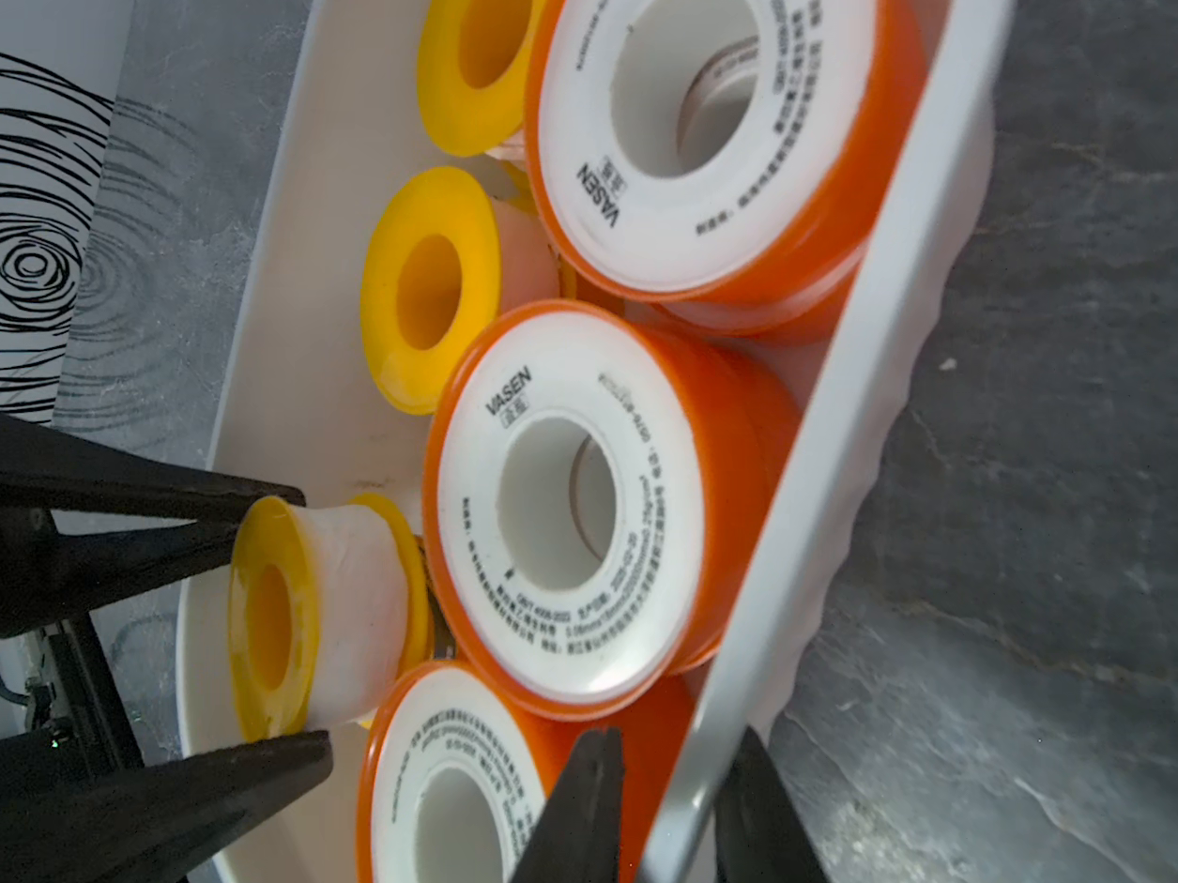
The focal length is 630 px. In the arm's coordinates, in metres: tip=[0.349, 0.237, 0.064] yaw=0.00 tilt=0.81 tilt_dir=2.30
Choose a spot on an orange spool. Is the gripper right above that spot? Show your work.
Orange spool: at (613, 434)
Going straight down, the gripper lands at: (813, 666)
Error right in the image ~ -0.014 m
Error up in the image ~ 0.046 m
Image right, in the arm's axes = (cos(yaw), sin(yaw)) = (cos(0.00), sin(0.00)) = (1.000, 0.000)
Image up, in the arm's axes = (-sin(yaw), cos(yaw)) = (0.000, 1.000)
Move = error right * image right + error up * image up = -0.014 * (1.000, 0.000) + 0.046 * (0.000, 1.000) = (-0.014, 0.046) m
New position = tip + move = (0.349, 0.237) + (-0.014, 0.046) = (0.335, 0.283) m
Distance to move = sqrt((-0.014)**2 + 0.046**2) = 0.048 m
Lined up (within 0.02 m)? 0.048 >= 0.02, so no
